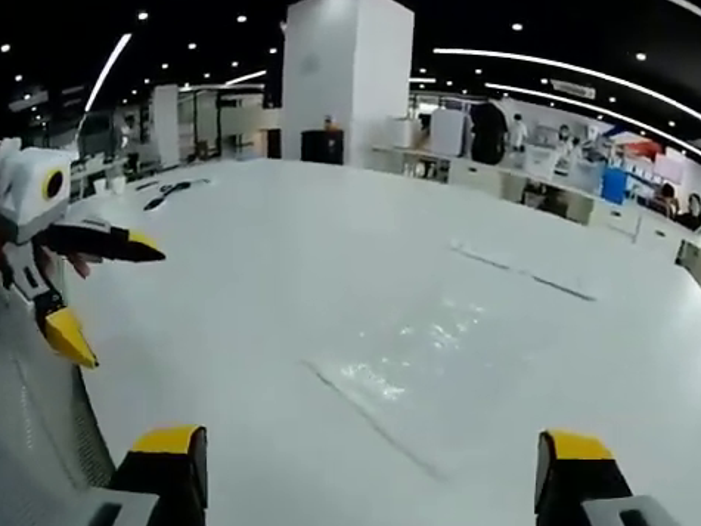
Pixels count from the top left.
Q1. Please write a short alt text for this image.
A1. Wrist-camera view of a robot gripper over a white table in a busy indoor workspace.

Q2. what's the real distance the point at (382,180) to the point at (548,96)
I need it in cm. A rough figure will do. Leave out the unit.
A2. 583

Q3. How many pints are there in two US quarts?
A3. There are four US pints in two US quarts.

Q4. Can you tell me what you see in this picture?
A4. I see a large white tabletop with a shiny patch and some thin dark lines on it, black and yellow gripper fingers at the edges, another gripper at the left, and a busy indoor workspace with a black ceiling behind.

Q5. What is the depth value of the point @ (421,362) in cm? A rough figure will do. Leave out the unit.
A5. 29

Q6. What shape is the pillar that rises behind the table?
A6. It is a tall rectangular block with flat sides.

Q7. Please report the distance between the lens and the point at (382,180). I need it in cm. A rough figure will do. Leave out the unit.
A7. 116

